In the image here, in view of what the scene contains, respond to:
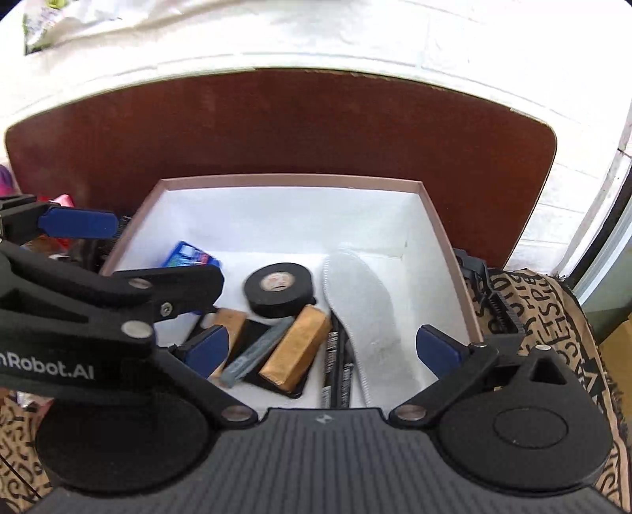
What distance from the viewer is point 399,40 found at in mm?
249

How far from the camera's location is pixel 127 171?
1.042 feet

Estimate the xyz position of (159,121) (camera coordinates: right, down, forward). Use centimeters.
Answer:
(-19.0, -15.6, 27.8)

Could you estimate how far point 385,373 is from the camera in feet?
0.893

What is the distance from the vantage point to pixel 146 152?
0.992 feet

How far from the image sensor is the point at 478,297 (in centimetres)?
35.1

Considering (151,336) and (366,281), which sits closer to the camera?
(151,336)

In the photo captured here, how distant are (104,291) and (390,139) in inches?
11.63

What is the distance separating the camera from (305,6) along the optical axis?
0.224 meters

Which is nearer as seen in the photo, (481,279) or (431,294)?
(431,294)

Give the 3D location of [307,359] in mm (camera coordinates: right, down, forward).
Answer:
(-15, 97, 268)

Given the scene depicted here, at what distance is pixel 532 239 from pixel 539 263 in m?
0.084

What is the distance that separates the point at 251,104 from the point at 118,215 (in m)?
0.272

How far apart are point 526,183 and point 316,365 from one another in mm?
340

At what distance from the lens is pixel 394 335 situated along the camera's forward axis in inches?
12.04

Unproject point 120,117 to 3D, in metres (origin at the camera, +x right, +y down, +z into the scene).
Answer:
(-0.248, -0.170, 0.268)

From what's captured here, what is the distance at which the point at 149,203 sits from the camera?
0.285 metres

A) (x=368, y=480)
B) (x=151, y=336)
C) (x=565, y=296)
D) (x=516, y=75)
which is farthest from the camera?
(x=565, y=296)

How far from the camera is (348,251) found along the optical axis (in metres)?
0.388

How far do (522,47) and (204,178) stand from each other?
16.62 inches

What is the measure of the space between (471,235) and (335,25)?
1.029ft

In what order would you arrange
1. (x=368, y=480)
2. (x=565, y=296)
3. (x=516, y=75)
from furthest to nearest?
(x=565, y=296), (x=516, y=75), (x=368, y=480)

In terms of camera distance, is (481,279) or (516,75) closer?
(516,75)
